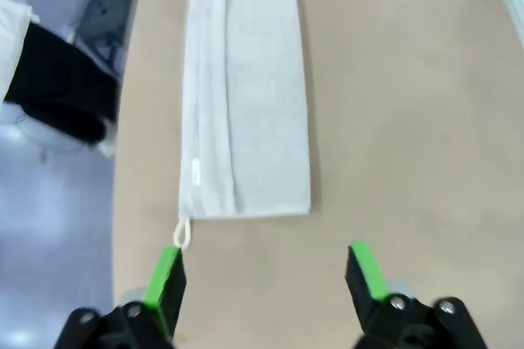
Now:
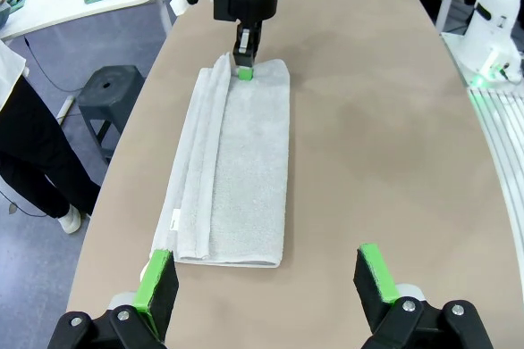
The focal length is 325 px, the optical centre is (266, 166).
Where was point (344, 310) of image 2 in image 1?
[378, 252]
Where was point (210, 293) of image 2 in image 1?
[243, 247]
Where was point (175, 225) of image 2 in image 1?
[197, 179]
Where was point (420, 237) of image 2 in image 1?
[456, 167]
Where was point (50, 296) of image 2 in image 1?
[99, 230]
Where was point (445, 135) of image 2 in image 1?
[480, 41]
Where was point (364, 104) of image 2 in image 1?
[384, 8]
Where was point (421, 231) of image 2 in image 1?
[457, 160]
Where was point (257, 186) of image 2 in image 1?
[275, 123]
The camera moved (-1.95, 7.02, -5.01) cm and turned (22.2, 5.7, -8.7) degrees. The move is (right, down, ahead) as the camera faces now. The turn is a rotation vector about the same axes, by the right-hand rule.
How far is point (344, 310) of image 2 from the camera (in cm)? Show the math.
Match in image 1: (378, 252)
Lens distortion: too large to triangulate
Depth by eye ≈ 33.0 cm
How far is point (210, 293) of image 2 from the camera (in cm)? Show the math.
Match in image 1: (243, 247)
Lens distortion: too large to triangulate
Depth by eye ≈ 35.2 cm
